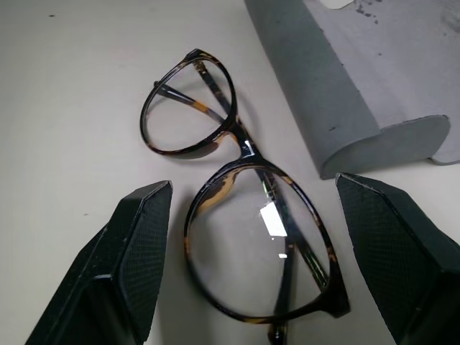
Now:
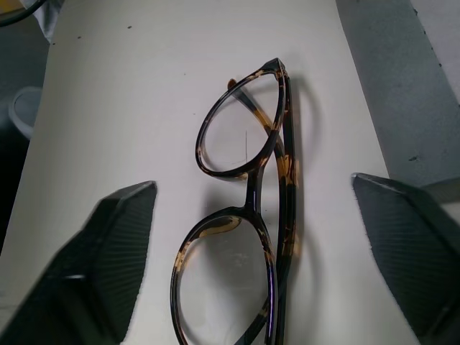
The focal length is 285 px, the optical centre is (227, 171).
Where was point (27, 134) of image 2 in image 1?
out of view
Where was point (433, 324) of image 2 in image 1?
on the gripper
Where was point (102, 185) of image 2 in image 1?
[31, 161]
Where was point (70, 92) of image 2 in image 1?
out of view
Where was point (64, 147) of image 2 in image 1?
out of view
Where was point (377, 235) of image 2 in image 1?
on the gripper
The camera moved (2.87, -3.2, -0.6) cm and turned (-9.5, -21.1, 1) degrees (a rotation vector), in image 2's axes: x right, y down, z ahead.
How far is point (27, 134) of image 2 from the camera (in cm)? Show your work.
In image 1: out of view, so can't triangulate
Depth ≈ 17.4 cm
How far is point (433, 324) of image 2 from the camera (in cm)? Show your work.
In image 1: it moves with the camera, so can't triangulate
Depth ≈ 6.3 cm
